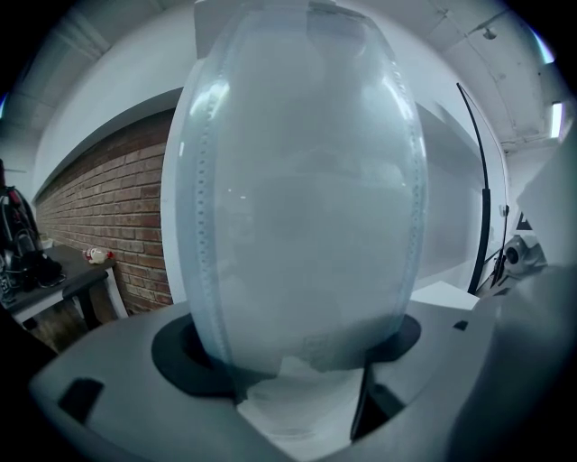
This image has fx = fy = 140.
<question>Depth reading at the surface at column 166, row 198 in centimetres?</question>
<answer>24.8 cm</answer>
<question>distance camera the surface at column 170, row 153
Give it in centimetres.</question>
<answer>23.8 cm</answer>
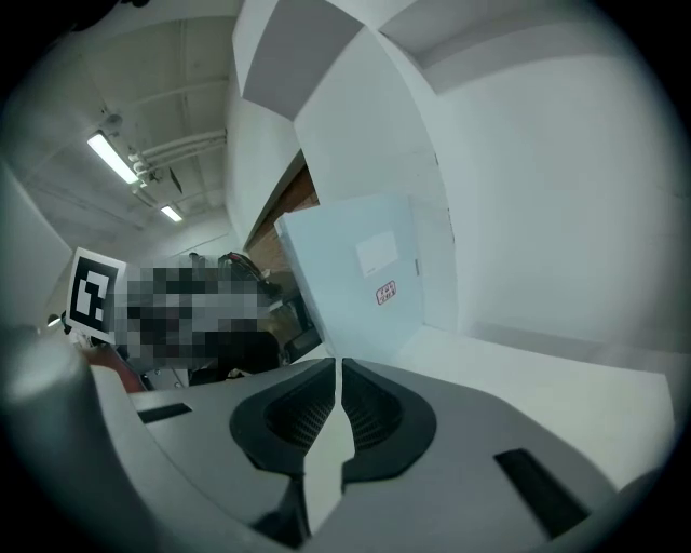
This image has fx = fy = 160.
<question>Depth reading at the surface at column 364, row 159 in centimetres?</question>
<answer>32.8 cm</answer>
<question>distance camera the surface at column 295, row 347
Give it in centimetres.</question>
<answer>54.2 cm</answer>
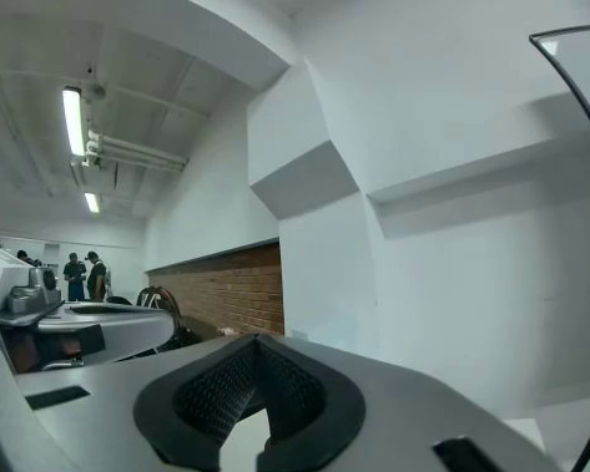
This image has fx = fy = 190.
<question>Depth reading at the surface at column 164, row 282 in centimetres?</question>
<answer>315.0 cm</answer>
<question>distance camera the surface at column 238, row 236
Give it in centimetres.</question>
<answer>120.4 cm</answer>
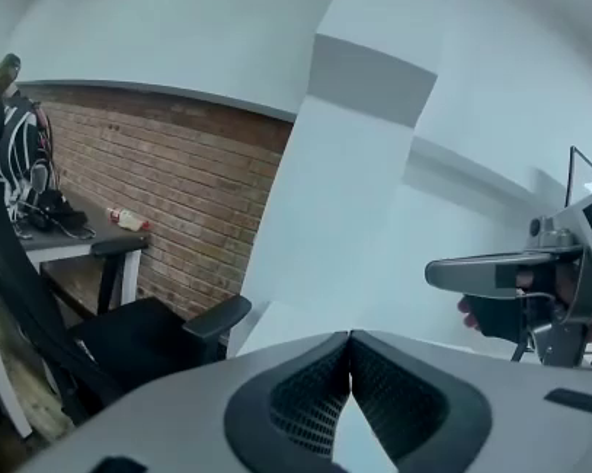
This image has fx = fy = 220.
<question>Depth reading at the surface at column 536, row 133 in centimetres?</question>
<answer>56.9 cm</answer>
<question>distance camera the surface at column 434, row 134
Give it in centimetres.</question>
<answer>65.9 cm</answer>
